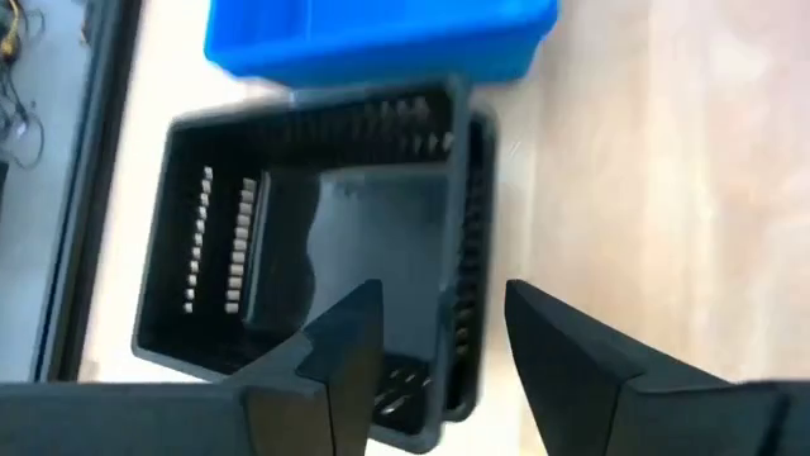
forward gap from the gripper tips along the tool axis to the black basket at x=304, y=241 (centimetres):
11.6
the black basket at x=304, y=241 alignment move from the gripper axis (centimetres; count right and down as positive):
-6.9, 2.7
